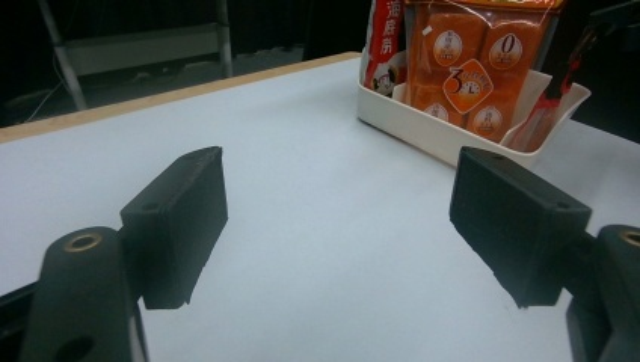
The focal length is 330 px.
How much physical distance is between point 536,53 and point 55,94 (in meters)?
2.112

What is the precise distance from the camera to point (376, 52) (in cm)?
38.5

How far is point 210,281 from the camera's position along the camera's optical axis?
0.231 m

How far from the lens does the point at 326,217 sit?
0.294 m

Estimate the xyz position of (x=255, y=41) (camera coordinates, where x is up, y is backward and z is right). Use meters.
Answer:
(1.051, -2.451, -0.481)

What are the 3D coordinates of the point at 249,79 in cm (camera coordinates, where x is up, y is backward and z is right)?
(17.9, -57.3, -12.3)

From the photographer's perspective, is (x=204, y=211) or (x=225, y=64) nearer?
(x=204, y=211)

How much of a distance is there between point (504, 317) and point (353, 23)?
1422 mm

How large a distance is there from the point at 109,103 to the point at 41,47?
0.376 meters

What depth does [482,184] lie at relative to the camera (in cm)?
9.3

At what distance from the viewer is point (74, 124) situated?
1.344 feet

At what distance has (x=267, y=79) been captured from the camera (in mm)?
582

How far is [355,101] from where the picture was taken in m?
0.496

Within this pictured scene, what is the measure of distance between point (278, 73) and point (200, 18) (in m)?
1.783

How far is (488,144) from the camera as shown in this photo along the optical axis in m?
0.325

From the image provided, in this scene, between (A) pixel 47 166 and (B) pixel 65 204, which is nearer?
(B) pixel 65 204

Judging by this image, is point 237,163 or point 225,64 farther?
point 225,64
